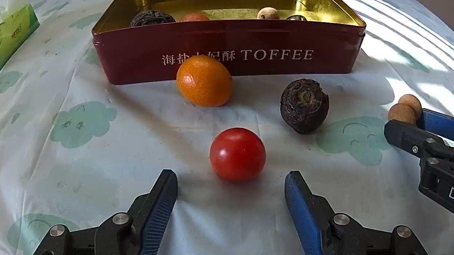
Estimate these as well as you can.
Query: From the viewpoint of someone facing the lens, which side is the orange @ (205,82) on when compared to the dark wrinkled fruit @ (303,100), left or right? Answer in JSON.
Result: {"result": "right"}
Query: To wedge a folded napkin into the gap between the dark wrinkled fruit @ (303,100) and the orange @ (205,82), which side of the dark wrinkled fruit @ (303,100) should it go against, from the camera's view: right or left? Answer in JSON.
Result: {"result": "left"}
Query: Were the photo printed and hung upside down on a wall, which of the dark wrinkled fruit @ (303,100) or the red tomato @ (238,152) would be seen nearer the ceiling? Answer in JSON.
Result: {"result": "the red tomato"}
